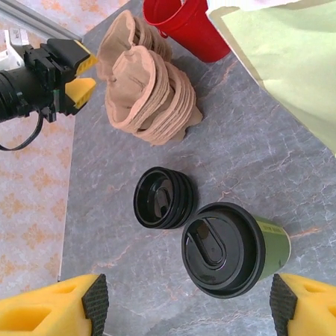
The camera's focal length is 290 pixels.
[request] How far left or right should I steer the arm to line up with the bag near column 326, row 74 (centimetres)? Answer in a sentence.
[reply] The lateral shift required before the jaws line up with the bag near column 326, row 74 is 5.7 cm to the right.
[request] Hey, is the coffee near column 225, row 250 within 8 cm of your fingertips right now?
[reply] nope
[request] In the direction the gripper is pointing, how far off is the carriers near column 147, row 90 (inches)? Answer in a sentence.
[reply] Ignoring sideways offset, the carriers near column 147, row 90 is ahead of the fingertips along the approach axis by 11.9 in.
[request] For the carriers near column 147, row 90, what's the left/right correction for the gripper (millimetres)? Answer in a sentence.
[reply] Taken left-right from the claw, the carriers near column 147, row 90 is located 50 mm to the left.
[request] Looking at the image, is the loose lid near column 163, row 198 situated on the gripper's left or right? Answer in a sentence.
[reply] The loose lid near column 163, row 198 is positioned to the gripper's left.
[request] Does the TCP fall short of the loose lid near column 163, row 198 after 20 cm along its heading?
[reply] yep
